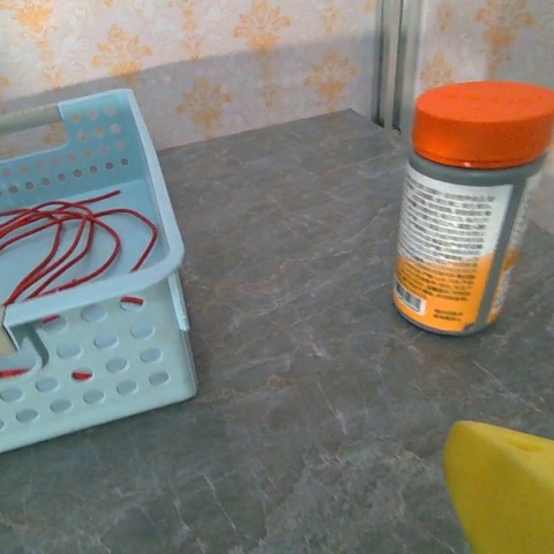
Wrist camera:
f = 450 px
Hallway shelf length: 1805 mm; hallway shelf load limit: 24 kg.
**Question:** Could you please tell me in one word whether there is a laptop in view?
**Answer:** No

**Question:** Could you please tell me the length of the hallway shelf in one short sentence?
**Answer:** The hallway shelf is 1805 mm long.

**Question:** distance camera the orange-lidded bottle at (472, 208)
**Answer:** 17.9 cm.

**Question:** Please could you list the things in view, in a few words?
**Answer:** Basket, red cord, bottle, yellow object, countertop, patterned wall

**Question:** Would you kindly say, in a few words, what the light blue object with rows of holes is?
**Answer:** A plastic basket

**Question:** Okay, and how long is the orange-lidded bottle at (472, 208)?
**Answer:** 11.3 cm.

